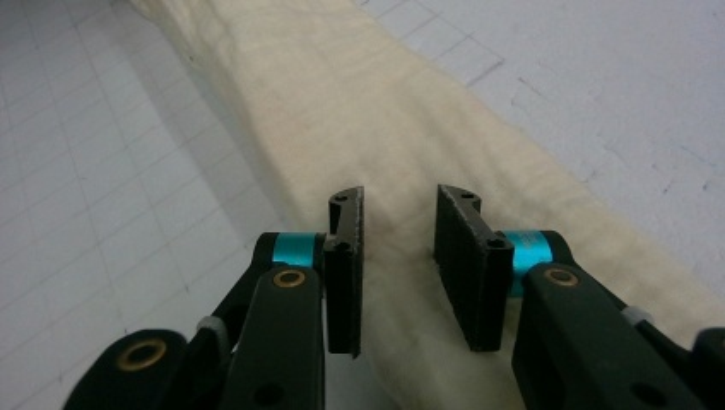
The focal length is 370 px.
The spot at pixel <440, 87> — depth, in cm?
Around 14.1 cm.
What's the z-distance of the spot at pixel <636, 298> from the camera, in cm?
Around 9.6 cm.
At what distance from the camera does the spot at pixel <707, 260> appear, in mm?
Around 99 mm.
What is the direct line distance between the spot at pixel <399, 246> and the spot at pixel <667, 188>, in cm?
Around 8.3 cm.
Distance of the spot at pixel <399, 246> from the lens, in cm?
Around 10.2 cm.
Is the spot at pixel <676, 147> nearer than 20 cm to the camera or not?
Yes.
